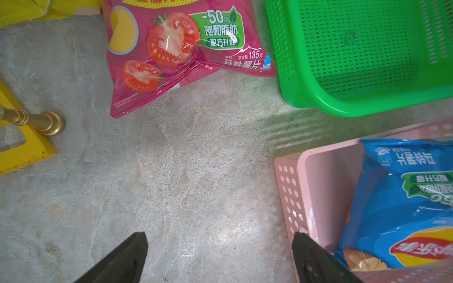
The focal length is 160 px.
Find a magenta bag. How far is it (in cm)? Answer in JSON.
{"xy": [173, 40], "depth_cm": 15.3}
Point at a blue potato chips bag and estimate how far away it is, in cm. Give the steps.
Location: (397, 233)
Endpoints: (393, 139), (393, 268)
Size in the image = 268 − 139 = 129 px
True size ≈ 14.7 cm
Distance from the camera = focal length × true size / size in the image = 160 × 14.7 / 129 = 18.2 cm
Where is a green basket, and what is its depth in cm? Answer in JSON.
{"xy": [364, 55], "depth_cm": 29.6}
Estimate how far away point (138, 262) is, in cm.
8.9
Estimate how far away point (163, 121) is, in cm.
23.3
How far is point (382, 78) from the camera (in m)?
0.30
